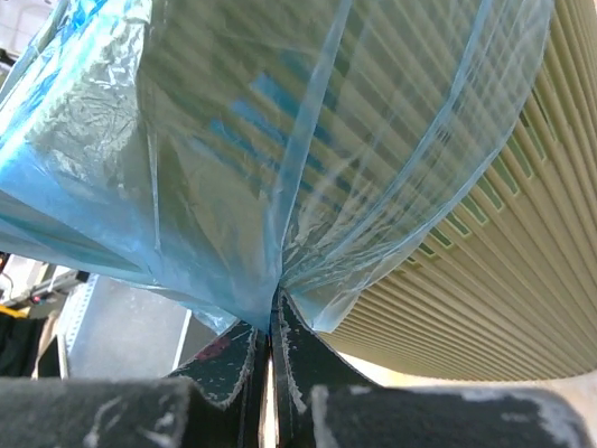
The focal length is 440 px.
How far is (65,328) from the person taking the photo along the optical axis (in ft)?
2.722

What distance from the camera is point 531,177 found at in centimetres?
15.0

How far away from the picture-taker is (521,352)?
22.8cm

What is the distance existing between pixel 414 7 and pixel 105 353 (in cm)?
70.7

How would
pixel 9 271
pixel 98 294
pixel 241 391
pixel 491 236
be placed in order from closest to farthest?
pixel 241 391 < pixel 491 236 < pixel 98 294 < pixel 9 271

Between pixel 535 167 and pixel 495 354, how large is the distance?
120 millimetres

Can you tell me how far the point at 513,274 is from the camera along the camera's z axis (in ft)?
0.571

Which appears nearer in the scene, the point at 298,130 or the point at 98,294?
the point at 298,130

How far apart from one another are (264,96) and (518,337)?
17.9 cm

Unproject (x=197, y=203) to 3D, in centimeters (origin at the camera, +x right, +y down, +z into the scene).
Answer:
(-2.4, -0.5, 10.5)

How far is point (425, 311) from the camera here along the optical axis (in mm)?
186

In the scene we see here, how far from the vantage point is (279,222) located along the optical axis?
11.6 cm

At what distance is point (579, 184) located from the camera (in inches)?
6.41

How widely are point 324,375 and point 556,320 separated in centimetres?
17.3

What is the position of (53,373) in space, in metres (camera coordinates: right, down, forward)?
(-0.435, 0.265, 0.748)

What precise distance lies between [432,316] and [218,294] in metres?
0.108

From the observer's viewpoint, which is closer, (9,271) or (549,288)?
(549,288)

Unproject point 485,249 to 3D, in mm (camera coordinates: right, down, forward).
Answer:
(68, 9, 162)

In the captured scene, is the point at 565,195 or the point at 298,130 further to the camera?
the point at 565,195

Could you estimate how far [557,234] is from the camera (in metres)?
0.169

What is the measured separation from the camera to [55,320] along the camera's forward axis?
1036 mm

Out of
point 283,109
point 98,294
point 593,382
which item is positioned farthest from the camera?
point 98,294

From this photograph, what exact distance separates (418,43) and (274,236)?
59mm
